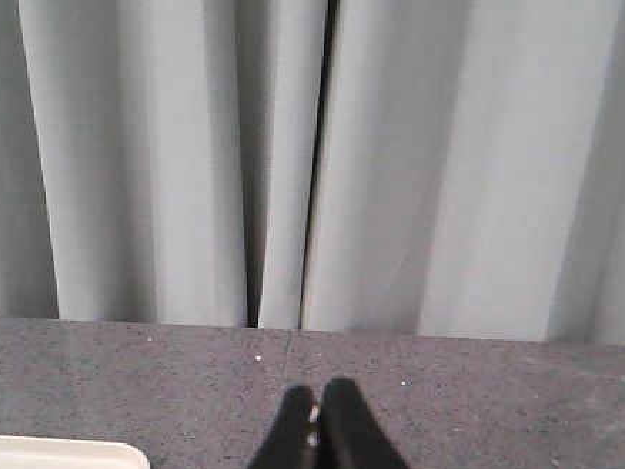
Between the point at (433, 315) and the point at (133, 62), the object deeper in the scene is the point at (433, 315).
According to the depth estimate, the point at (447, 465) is 0.520 m from the camera.
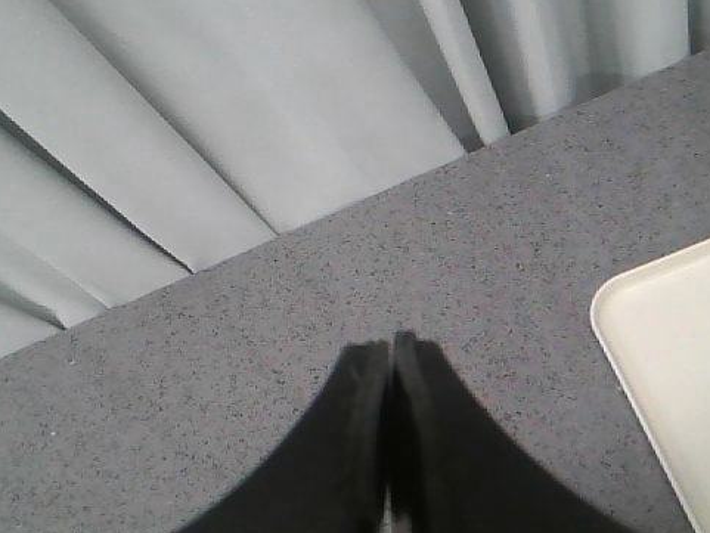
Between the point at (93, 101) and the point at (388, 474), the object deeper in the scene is the point at (93, 101).
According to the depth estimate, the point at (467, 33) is 0.560 m from the camera.
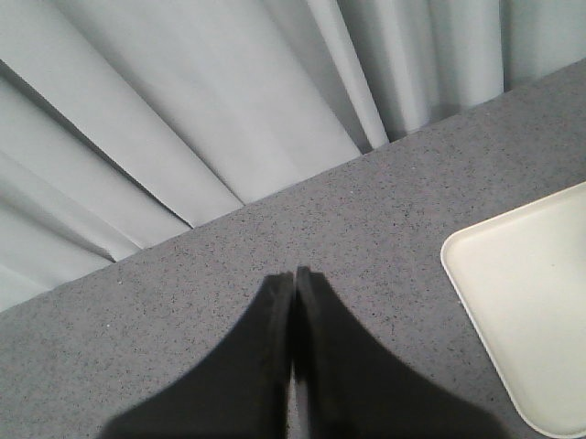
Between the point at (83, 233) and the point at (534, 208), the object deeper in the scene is the point at (83, 233).
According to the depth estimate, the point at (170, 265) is 0.662 m from the camera.
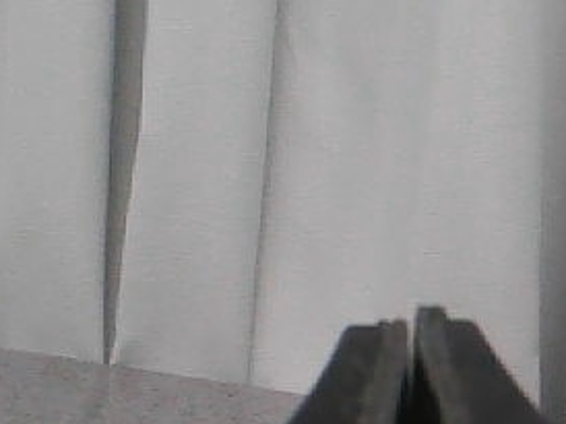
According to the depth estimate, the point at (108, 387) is 0.627 m from the camera.
